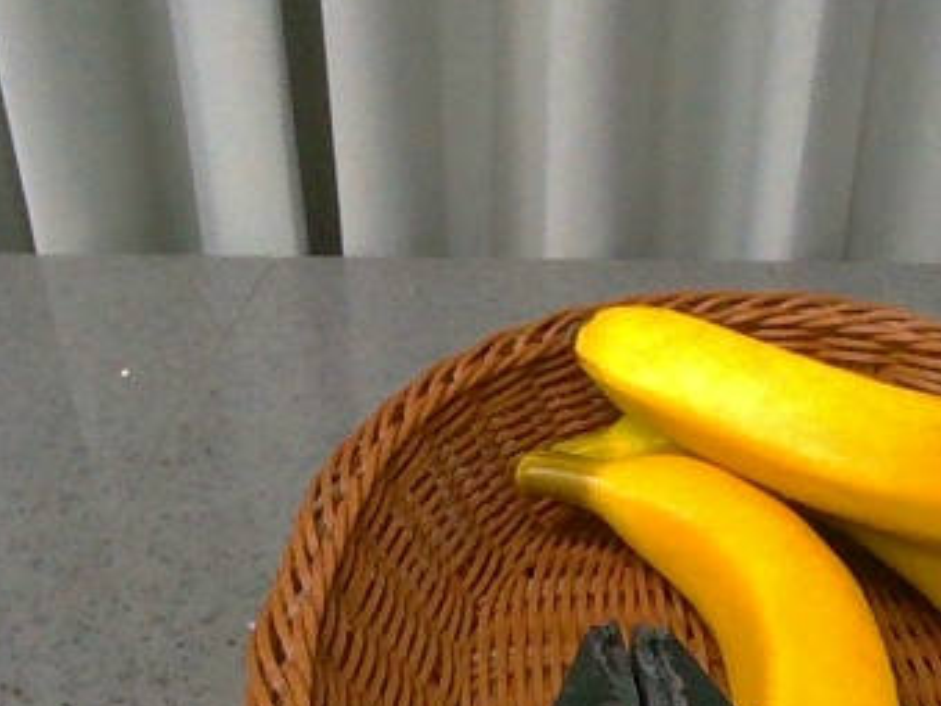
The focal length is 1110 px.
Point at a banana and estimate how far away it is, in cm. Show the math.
Position in the image: (790, 613)
Edge pixels: (724, 663), (839, 560)
Size in the image = √((839 - 724)² + (663 - 560)²) = 154 px
Physical size ≈ 4.2 cm
Depth = focal length × physical size / size in the image = 1110 × 4.2 / 154 = 30.3 cm
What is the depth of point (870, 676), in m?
0.26
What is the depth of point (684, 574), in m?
0.32
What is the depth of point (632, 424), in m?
0.37
